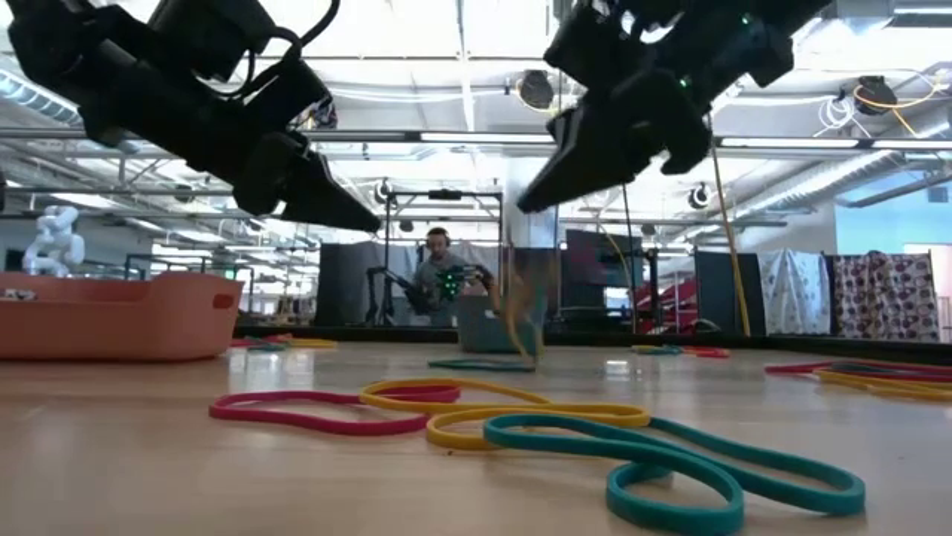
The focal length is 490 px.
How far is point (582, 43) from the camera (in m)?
0.319
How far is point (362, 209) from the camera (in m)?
0.397
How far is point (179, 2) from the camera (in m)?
0.348
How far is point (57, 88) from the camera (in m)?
0.351
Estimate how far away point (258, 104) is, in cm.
36.4
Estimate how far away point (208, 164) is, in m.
0.365
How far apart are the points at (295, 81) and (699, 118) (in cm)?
28.3
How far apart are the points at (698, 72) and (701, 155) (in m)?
0.092
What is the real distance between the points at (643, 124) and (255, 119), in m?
0.273
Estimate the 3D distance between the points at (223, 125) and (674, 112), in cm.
30.9
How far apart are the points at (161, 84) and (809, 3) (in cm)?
45.7
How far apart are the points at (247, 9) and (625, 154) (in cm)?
29.9
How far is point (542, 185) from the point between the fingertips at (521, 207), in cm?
2.4
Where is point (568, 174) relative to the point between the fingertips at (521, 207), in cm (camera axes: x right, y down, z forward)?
3.2, -2.1, -1.7
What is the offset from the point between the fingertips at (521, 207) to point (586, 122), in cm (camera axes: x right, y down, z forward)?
4.0, -5.1, -3.6
